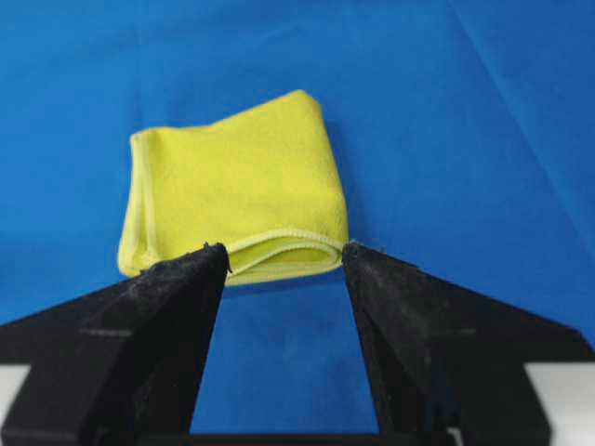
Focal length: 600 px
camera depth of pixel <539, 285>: 0.35 meters.
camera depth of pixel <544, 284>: 0.35 meters.
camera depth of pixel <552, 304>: 0.34 meters.
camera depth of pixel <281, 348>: 0.35 meters.
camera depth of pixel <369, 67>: 0.49 meters.
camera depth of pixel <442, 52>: 0.49 meters.
